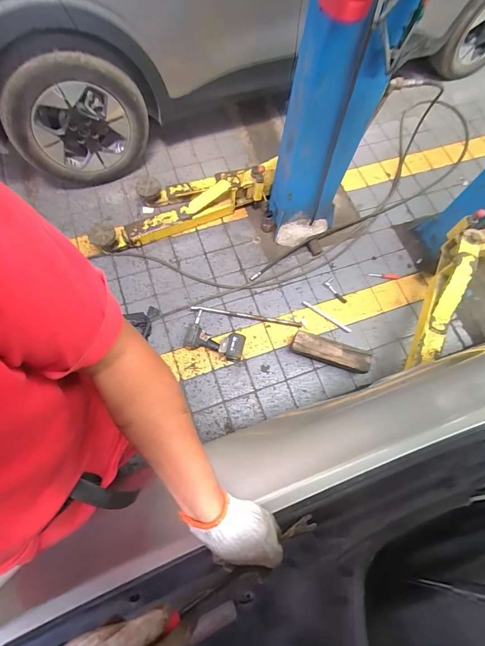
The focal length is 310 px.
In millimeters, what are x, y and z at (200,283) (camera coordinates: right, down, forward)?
(-217, -206, 1640)

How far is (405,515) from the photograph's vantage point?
455 mm

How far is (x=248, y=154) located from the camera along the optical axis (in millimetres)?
2030

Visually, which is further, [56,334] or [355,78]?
[355,78]

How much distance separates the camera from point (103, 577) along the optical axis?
1.423 ft

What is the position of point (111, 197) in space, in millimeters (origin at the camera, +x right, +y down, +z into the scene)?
(-798, -768, 1931)

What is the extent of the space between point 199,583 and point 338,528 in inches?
8.34

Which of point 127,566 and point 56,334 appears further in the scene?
point 127,566

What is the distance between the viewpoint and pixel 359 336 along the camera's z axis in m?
1.539

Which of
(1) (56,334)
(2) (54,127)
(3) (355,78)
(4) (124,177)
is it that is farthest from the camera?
(4) (124,177)

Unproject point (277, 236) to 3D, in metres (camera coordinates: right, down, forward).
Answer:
(0.192, -0.475, 1.727)

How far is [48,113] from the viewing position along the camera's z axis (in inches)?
63.47

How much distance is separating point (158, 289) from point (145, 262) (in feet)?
0.624

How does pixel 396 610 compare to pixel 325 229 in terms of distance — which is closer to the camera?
pixel 396 610

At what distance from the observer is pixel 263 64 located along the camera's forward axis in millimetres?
1743

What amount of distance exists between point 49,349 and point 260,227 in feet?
5.390

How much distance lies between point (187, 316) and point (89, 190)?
1105 mm

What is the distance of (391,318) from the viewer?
156.6cm

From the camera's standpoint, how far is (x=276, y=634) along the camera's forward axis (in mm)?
403

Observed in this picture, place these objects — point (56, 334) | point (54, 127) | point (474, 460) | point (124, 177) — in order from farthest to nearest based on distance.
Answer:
point (124, 177) > point (54, 127) > point (474, 460) > point (56, 334)

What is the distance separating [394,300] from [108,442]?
1.529 metres

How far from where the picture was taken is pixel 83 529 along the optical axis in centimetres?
54.4

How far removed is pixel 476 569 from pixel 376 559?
0.460 feet
